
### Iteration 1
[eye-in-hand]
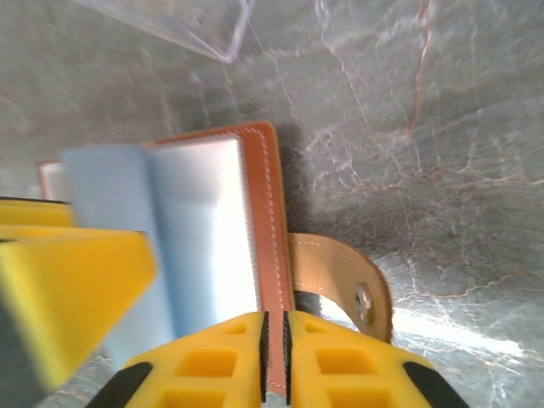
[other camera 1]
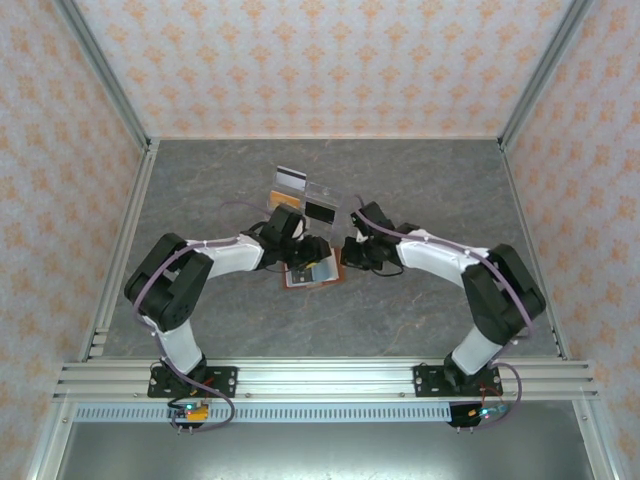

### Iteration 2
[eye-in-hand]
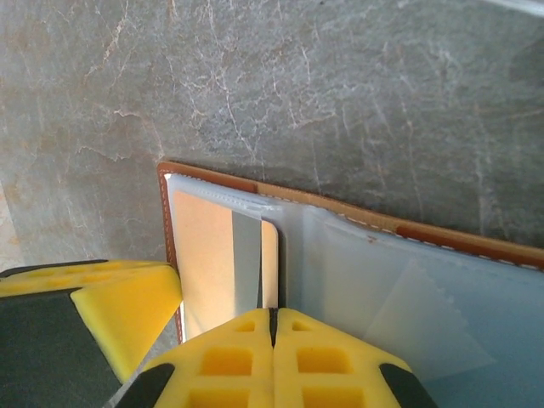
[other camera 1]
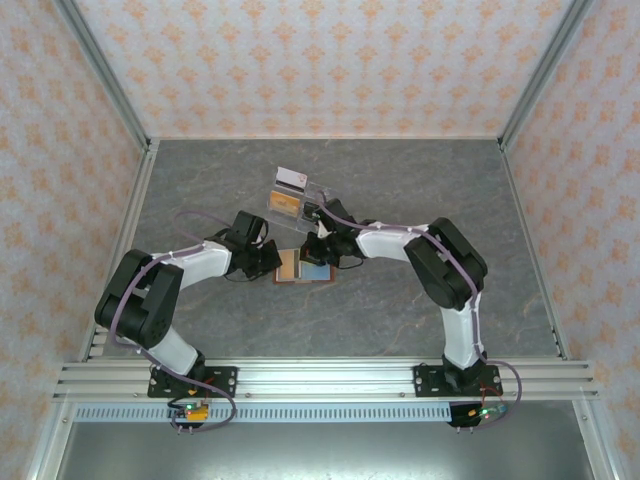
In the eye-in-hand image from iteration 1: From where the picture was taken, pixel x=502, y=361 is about 10.6 cm away.
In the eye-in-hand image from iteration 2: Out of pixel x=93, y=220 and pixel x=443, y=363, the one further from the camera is pixel x=93, y=220.
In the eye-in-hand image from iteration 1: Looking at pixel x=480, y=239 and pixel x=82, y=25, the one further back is pixel x=82, y=25.
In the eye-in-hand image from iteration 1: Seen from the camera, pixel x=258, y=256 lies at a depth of 11.7 cm.
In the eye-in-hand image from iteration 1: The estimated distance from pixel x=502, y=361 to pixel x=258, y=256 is 8.6 cm.
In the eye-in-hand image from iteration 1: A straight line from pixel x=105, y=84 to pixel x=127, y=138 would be 2.9 cm long.
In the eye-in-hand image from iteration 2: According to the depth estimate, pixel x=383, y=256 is 7.0 cm from the camera.
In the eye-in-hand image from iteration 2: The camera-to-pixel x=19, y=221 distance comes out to 40.1 cm.
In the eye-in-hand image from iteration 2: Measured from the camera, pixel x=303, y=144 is 8.6 cm away.
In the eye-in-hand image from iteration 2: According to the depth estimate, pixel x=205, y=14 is 9.8 cm from the camera.
